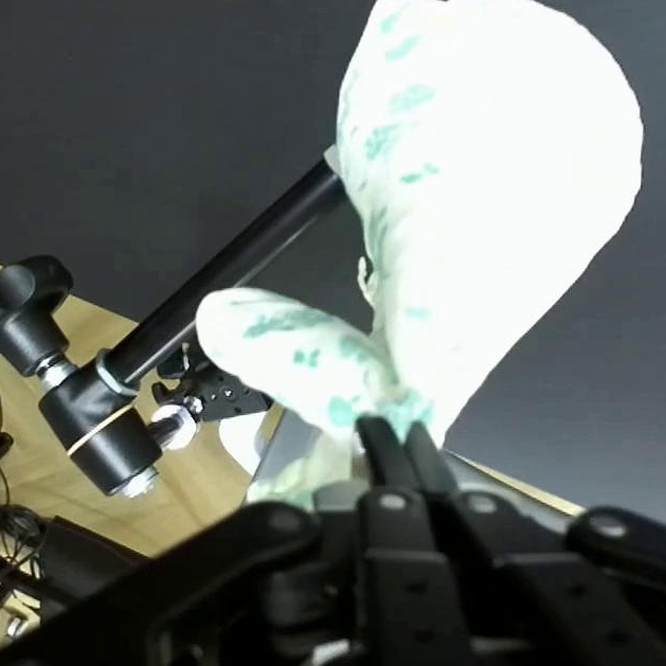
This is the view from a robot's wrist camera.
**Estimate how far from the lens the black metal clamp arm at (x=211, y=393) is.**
Approx. 60.7 cm.

